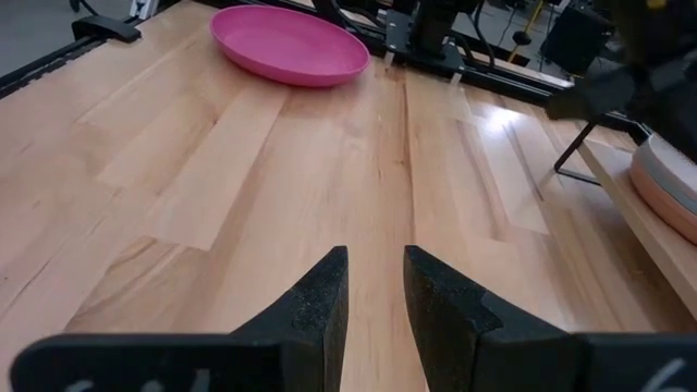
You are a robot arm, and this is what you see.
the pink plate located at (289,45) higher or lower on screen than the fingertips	higher
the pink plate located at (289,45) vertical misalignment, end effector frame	up by 3.2 inches
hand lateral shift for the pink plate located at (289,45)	left by 3.4 inches
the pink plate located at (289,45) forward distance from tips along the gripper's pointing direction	16.1 inches
